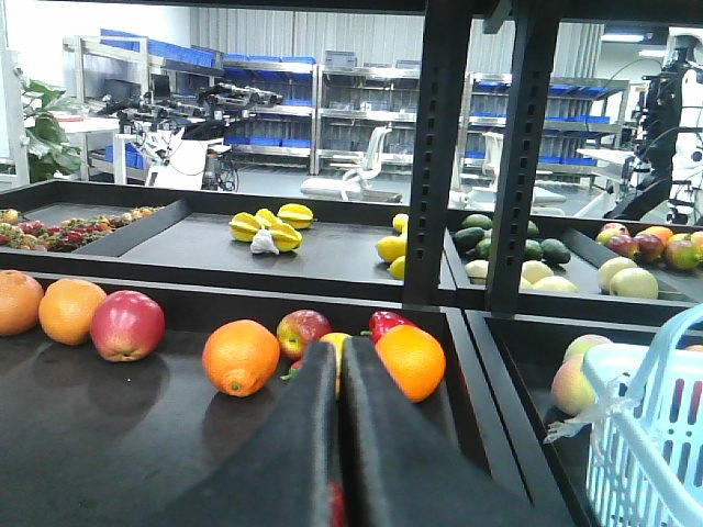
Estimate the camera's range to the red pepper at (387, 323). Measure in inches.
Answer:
Looks like 30.4 in.
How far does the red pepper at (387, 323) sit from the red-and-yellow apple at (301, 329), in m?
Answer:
I get 0.123 m.
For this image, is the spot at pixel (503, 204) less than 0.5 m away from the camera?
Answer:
No
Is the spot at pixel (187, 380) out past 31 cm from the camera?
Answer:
Yes
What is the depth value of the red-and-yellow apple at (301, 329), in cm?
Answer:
75.1 cm or so.
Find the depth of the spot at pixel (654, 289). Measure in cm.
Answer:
102.8 cm.
